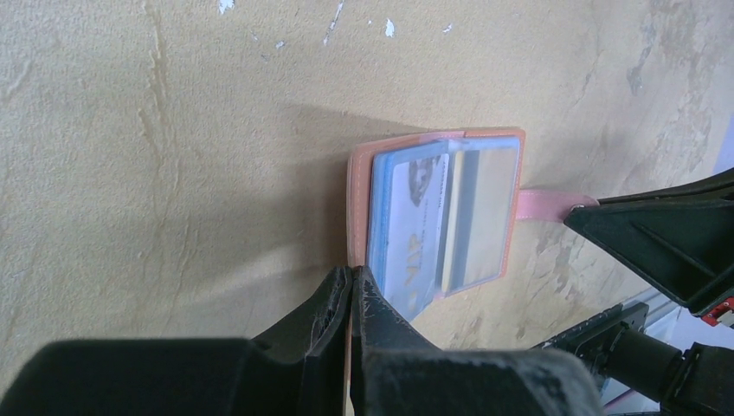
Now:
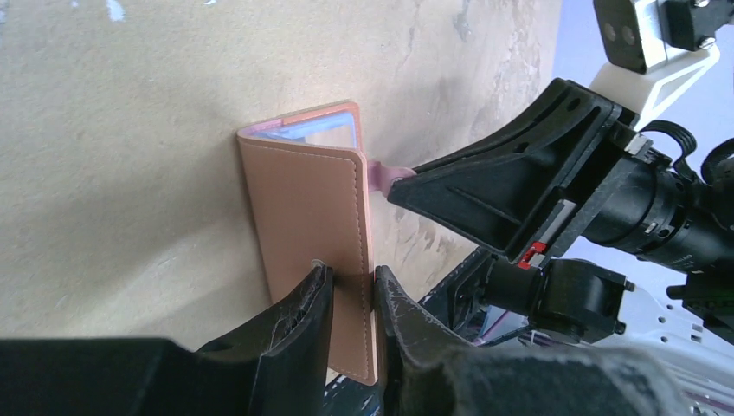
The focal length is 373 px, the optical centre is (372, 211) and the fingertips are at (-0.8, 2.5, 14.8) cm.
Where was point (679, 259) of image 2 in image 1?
out of view
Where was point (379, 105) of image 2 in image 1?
[546, 139]
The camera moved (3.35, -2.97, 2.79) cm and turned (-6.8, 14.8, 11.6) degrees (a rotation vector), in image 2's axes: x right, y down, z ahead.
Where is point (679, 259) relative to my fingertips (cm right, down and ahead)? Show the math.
Same point in image 1: out of view, so can't triangulate
Depth by eye ≈ 22.3 cm
Right of the camera ≈ 18.6 cm
Down from the camera ≈ 2.9 cm
From the fingertips = (right, down, depth) − fingertips = (18.6, 2.9, 22.3) − (-0.8, 2.5, 14.8) = (19.4, 0.4, 7.5) cm
Between the fingers? no
